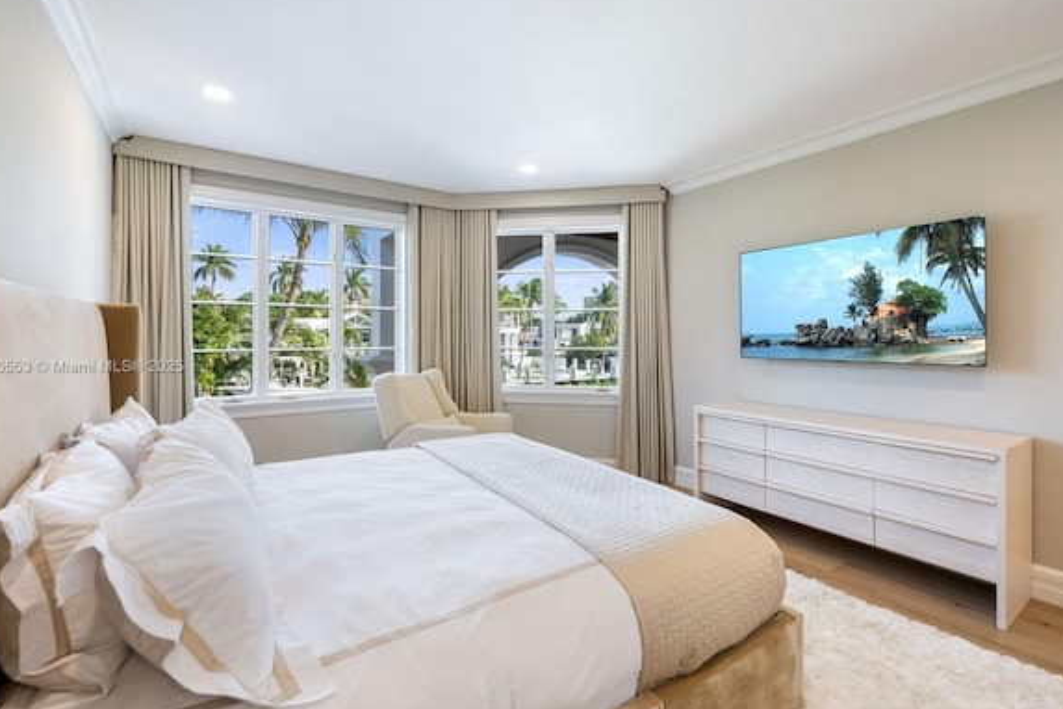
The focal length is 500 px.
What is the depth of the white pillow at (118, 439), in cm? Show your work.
Edges: (82, 424), (139, 463)
Physical size ≈ 20.2 cm
Apparent size = √((139 - 82)² + (463 - 424)²) = 69 px
Distance from the camera = focal length · physical size / apparent size = 500 · 20.2 / 69 = 146.4 cm
